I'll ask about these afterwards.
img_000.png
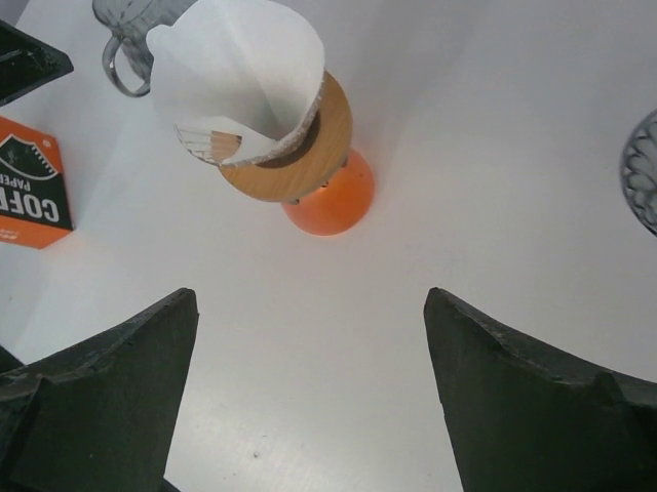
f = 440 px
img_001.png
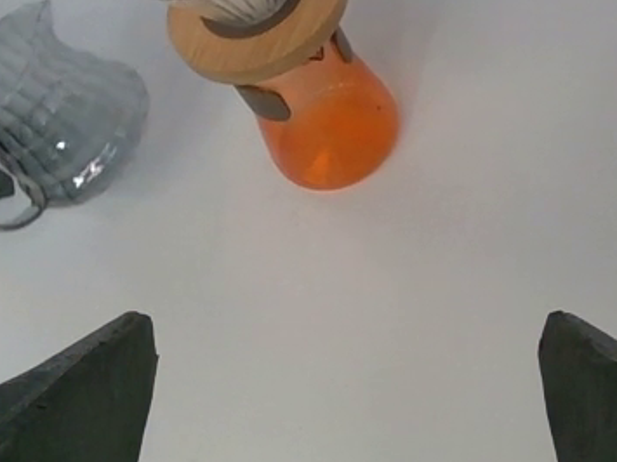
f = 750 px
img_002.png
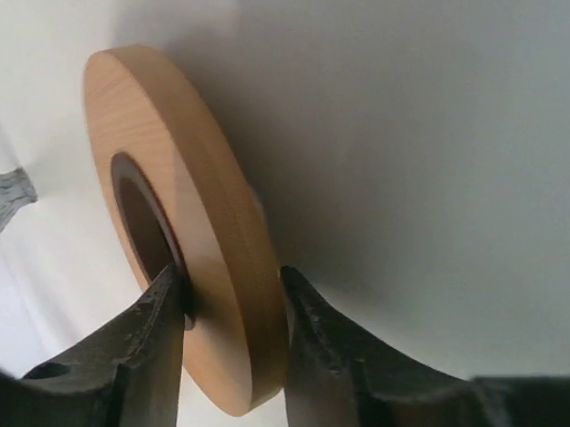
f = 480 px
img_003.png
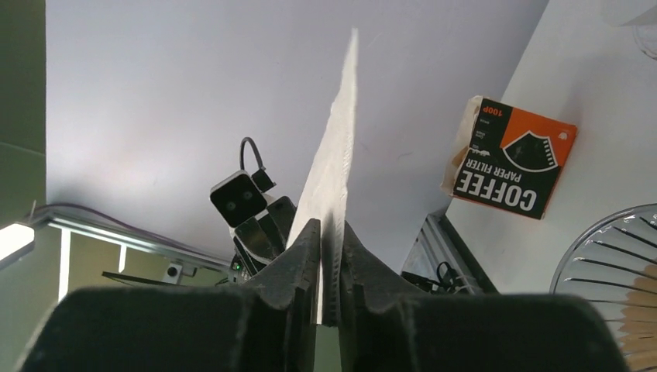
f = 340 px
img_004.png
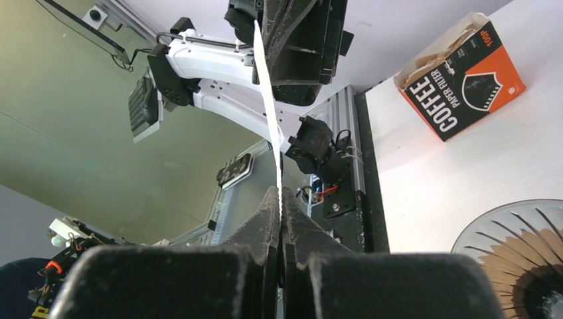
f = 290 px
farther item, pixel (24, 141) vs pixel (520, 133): pixel (24, 141)
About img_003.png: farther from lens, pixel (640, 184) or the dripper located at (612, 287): pixel (640, 184)
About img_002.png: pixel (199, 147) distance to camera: 10.7 cm
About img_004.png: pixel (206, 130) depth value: 106.9 cm
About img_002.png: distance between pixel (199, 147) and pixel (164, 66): 2.6 cm
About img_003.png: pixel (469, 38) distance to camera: 68.3 cm
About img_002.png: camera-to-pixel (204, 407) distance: 28.3 cm
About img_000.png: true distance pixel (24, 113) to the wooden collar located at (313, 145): 49.1 cm
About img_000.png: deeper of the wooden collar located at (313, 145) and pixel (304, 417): pixel (304, 417)
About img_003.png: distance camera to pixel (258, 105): 74.0 cm
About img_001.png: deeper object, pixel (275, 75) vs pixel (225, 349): pixel (225, 349)
